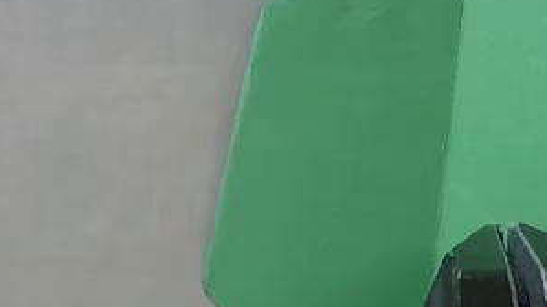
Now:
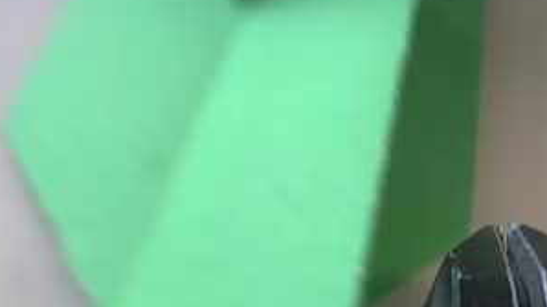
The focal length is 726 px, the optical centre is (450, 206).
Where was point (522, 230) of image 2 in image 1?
on the gripper
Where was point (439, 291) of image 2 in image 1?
on the gripper
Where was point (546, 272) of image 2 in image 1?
on the gripper
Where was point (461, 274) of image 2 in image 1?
on the gripper
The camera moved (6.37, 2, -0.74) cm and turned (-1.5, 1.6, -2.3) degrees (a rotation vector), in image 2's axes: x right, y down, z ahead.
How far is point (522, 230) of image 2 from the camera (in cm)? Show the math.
In image 1: it moves with the camera, so can't triangulate
Depth: about 8.2 cm
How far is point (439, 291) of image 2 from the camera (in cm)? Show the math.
In image 1: it moves with the camera, so can't triangulate
Depth: about 7.5 cm
